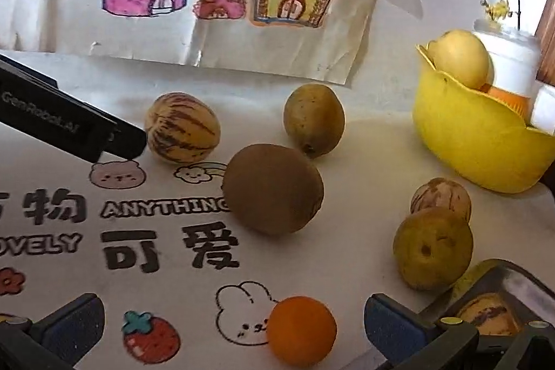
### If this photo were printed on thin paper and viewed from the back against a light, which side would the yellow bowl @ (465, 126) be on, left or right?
left

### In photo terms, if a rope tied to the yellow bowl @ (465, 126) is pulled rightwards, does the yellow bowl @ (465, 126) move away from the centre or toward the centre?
away from the centre

